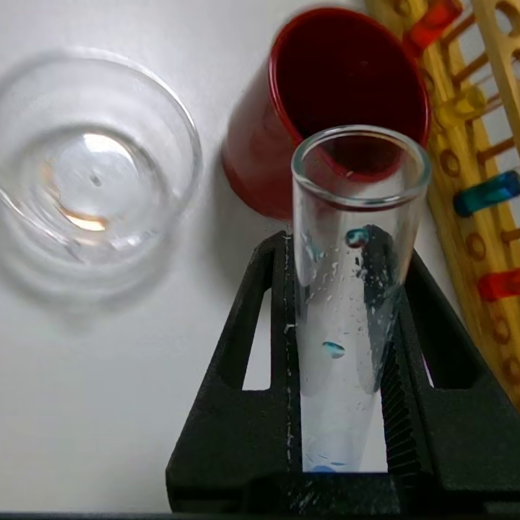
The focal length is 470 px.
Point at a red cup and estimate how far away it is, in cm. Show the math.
Pixel: (336, 78)
Opposite edges: (221, 157), (407, 54)
Size in the image = √((407 - 221)² + (157 - 54)²) = 213 px
True size ≈ 10.7 cm
Distance = focal length × true size / size in the image = 470 × 10.7 / 213 = 23.6 cm
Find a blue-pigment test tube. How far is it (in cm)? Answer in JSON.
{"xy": [506, 185], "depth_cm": 27.9}
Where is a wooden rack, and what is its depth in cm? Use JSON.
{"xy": [480, 239], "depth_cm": 32.5}
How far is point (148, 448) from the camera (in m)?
0.22
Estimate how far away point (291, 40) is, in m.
0.20
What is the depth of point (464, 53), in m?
0.36
